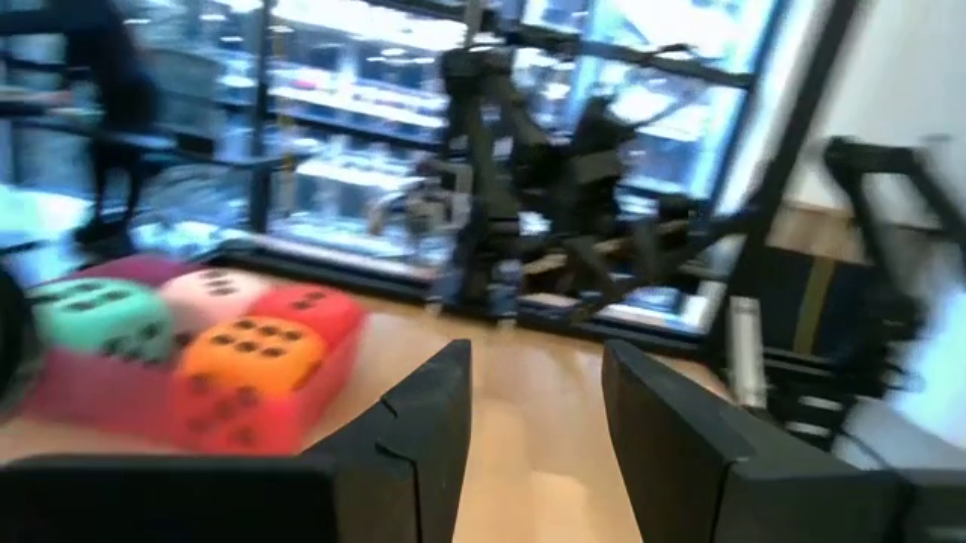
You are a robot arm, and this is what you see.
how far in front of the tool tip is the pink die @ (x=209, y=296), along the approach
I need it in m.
That'd be 0.296 metres.

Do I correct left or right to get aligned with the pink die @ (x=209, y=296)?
Left, I think.

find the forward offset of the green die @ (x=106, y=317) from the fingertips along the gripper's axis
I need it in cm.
Estimated 22.8 centimetres.

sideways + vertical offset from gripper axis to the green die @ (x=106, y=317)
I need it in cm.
You'd move 29.4 centimetres left and 9.6 centimetres down.

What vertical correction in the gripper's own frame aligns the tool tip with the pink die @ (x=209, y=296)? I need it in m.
Move 0.106 metres down.

